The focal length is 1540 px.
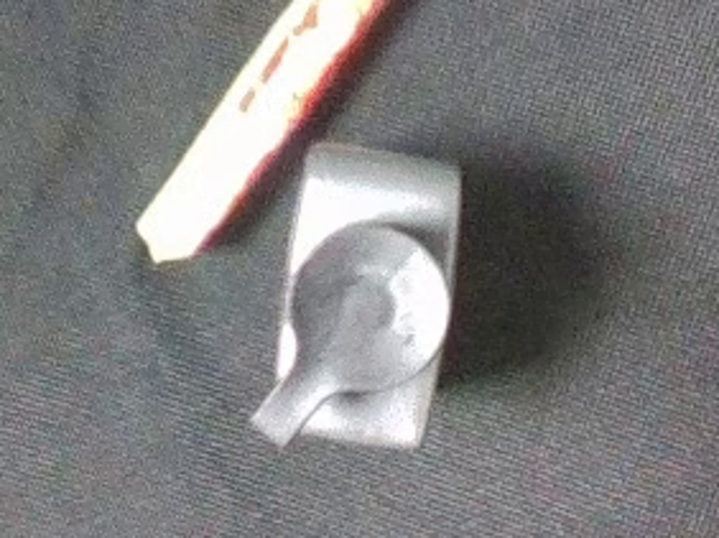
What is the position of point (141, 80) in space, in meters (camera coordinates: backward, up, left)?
(-0.431, 0.053, 0.061)

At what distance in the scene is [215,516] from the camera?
1.438 feet

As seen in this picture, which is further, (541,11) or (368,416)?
(541,11)

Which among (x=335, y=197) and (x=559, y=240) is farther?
(x=559, y=240)

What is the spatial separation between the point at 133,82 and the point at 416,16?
8.2cm

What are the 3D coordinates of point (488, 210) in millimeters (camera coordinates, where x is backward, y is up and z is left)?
(-434, 16, -36)

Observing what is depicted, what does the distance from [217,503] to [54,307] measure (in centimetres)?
7.2

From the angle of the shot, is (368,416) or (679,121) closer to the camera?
(368,416)

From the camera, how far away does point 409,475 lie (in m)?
0.438

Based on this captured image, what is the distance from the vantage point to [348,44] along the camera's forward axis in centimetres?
40.5

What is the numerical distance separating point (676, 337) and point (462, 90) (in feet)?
0.297

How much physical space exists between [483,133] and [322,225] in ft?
0.345

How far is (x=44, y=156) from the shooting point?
0.433 metres

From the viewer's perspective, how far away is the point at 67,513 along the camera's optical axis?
438 mm

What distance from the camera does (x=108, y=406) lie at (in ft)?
1.432

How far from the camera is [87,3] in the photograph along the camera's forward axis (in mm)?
430

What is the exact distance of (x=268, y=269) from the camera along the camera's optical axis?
0.434m

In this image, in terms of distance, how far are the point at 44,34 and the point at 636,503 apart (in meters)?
0.211

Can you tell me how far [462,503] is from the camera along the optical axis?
0.438 meters

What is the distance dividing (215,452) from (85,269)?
0.063m

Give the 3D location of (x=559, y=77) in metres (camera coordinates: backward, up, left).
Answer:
(-0.431, 0.053, -0.056)
